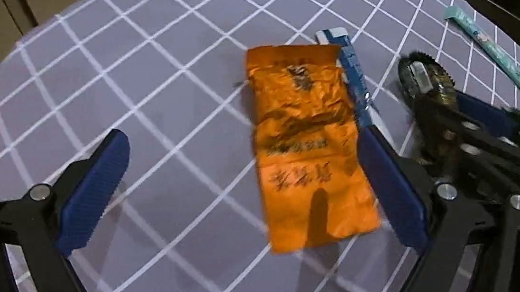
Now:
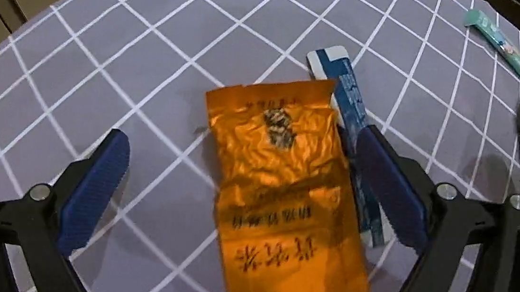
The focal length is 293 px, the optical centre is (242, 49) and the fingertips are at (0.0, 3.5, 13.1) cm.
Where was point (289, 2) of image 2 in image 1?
out of view
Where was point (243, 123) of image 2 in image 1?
[274, 72]
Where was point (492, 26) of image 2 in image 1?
[468, 19]
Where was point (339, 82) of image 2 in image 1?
[341, 51]
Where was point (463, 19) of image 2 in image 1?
[444, 13]
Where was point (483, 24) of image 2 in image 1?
[460, 17]
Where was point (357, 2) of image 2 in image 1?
out of view
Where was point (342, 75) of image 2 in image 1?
[344, 47]
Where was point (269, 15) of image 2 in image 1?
[284, 4]
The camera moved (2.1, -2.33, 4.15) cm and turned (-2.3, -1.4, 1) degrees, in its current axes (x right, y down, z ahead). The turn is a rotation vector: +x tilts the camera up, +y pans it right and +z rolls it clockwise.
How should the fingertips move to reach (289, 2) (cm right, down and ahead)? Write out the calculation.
In image 1: out of view, so can't triangulate
Estimated depth: about 18.4 cm
Right of the camera = (x - centre x) * depth / focal length = (289 - 242) * 18.4 / 293 = 3.0 cm
Down from the camera = (y - centre y) * depth / focal length = (2 - 49) * 18.4 / 293 = -3.0 cm
Offset = (right, down, depth) - fingertips = (3.0, -3.0, 18.4) - (0.0, 3.5, 13.1) = (3.0, -6.5, 5.3) cm
Between the fingers? no
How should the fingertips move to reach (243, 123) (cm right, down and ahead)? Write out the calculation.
In image 1: (274, 72)
Lens distortion: small
Corrected for the turn = (274, 72) rotated by (2.3, 1.4, -1) degrees = (281, 60)
Disparity in y = 60 - 123 = -63 px
Pixels from centre = 60 - 49 = 11 px
Depth = (focal length * move down - pixels from centre * move ahead) / disparity = (293 * (-2.33) - 11 * 4.15) / (-63) = (-682.69 - 45.65) / (-63) = -728.34 / (-63) = 11.6 cm
Right of the camera = (x - centre x) * depth / focal length = (243 - 242) * 11.6 / 293 = 0.0 cm
Down from the camera = (y - centre y) * depth / focal length = (123 - 49) * 11.6 / 293 = 2.9 cm
Offset = (right, down, depth) - fingertips = (0.0, 2.9, 11.6) - (0.0, 3.5, 13.1) = (0.0, -0.6, -1.5) cm
Between the fingers? yes
